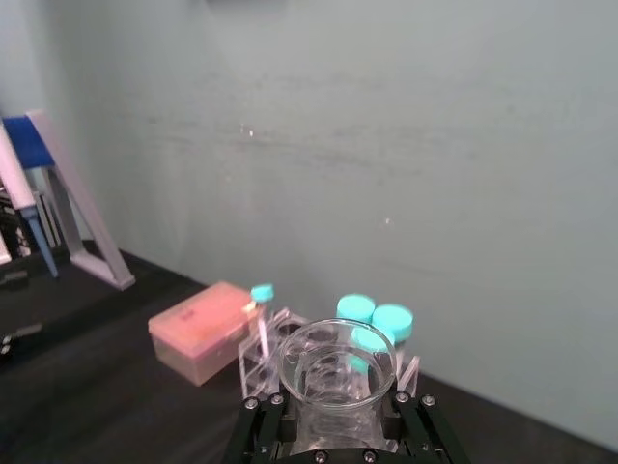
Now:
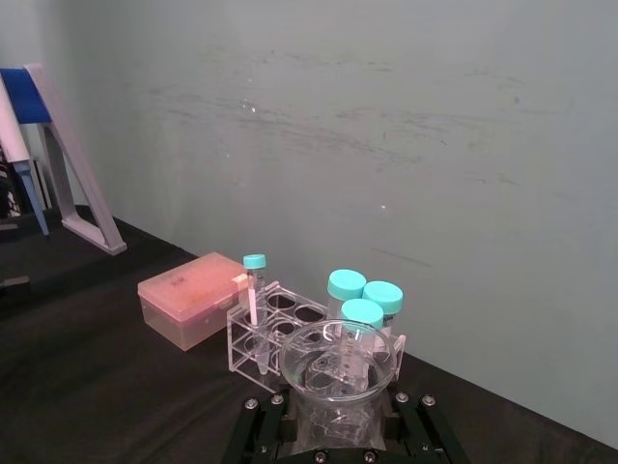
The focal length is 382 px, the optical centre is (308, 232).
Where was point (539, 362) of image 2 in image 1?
[558, 368]
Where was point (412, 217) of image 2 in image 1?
[417, 230]
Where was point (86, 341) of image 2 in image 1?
[100, 382]
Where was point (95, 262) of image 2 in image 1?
[104, 298]
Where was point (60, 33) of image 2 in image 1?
[58, 71]
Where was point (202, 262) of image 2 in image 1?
[211, 293]
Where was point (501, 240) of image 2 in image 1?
[508, 246]
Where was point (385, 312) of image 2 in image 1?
[397, 337]
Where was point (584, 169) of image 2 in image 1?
[586, 171]
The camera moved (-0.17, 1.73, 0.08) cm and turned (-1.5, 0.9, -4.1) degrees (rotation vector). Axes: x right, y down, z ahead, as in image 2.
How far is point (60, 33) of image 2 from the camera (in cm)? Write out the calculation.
Match in image 1: (58, 71)
Lens distortion: small
Without the rotation = (58, 71) rotated by (1.5, -0.9, 4.1) degrees = (59, 39)
Disparity in y = 39 - 33 = 6 px, too small to triangulate
Depth by eye ≈ 114.1 cm
